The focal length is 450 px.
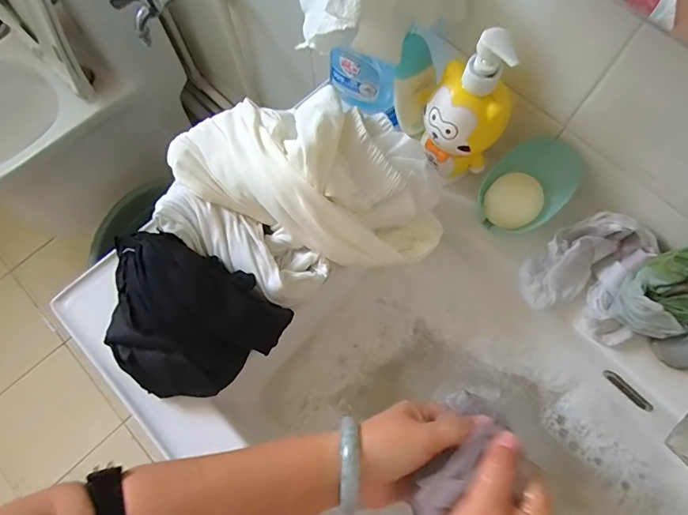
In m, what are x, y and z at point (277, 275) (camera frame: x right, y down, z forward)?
(-0.064, 0.017, 0.433)

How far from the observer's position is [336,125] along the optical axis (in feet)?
1.324

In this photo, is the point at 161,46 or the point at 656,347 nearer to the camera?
the point at 656,347

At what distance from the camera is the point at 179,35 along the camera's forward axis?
122.1cm

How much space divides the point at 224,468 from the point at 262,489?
1.21 inches

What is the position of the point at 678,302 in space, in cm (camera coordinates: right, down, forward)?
(31.1, 4.2, 41.4)

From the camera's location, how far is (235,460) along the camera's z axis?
320 millimetres

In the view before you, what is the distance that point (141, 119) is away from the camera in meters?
1.172

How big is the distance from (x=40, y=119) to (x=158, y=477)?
129.2 cm

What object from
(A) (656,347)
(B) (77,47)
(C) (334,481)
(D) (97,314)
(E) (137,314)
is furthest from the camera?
(B) (77,47)

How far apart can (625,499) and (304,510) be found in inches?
14.68

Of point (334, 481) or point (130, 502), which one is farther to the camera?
point (334, 481)

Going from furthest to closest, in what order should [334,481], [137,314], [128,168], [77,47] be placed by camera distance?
[128,168] → [77,47] → [137,314] → [334,481]

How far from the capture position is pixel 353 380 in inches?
19.76

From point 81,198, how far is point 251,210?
39.43 inches

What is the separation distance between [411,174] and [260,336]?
0.703ft

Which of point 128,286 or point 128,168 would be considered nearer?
point 128,286

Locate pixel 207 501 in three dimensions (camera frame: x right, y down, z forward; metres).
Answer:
(-0.089, 0.159, 0.290)

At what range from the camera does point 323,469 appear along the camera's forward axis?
32.4 cm

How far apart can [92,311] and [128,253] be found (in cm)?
13.0

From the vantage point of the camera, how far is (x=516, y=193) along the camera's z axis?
0.481 meters

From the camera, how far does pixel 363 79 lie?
51.5 cm

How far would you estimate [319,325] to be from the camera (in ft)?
1.690
